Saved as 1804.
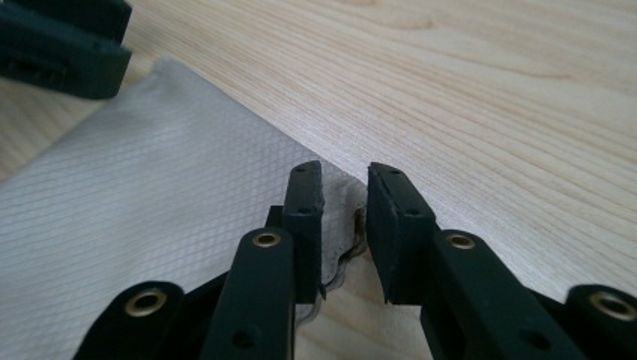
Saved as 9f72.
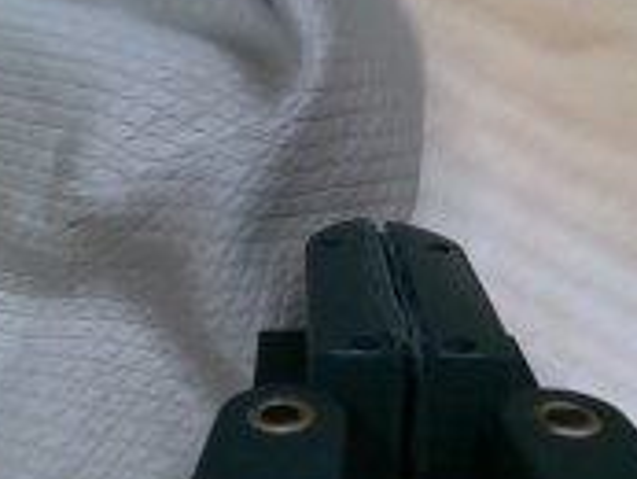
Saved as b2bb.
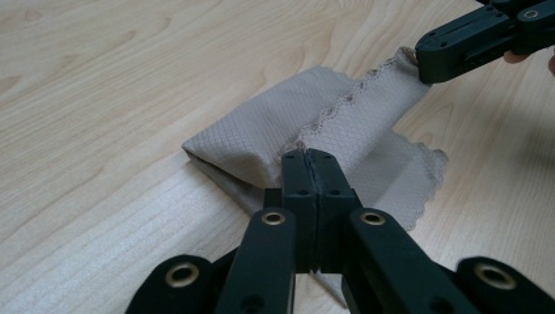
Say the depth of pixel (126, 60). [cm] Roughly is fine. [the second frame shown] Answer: Its depth is about 13 centimeters.
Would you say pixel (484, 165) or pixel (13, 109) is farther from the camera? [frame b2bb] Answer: Pixel (484, 165) is deeper.
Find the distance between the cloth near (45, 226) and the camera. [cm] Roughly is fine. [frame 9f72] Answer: It's about 12 centimeters away.
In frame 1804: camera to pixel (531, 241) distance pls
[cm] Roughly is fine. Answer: I'd estimate 11 centimeters.
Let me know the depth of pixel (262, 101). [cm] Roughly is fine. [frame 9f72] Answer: Maybe 12 centimeters.
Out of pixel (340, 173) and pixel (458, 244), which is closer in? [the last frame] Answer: Pixel (340, 173).
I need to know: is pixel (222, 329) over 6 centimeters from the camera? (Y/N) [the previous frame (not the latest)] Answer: Y.
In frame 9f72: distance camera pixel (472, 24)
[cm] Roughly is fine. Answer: I'd estimate 16 centimeters.
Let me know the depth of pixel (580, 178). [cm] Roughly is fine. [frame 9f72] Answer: Pixel (580, 178) sits about 15 centimeters away.
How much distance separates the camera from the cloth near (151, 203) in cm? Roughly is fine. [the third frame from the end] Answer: It's roughly 11 centimeters from the lens.
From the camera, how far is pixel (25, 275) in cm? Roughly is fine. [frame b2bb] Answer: That's 13 centimeters.
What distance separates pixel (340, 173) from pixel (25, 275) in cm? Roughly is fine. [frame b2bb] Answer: 15 centimeters
